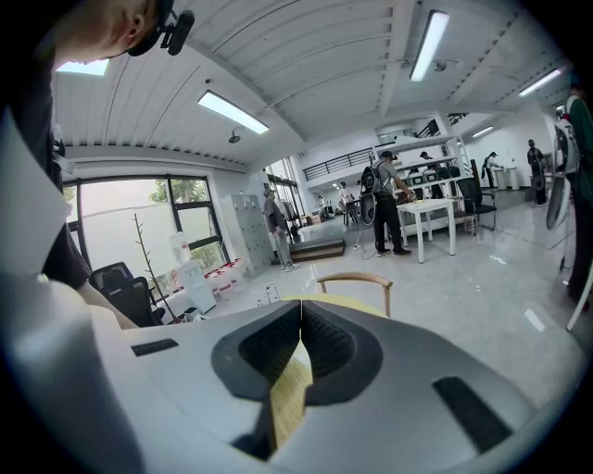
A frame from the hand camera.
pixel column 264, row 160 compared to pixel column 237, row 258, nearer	pixel column 237, row 258
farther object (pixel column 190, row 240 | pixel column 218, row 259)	pixel column 218, row 259
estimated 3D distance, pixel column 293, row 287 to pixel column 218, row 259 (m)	2.09
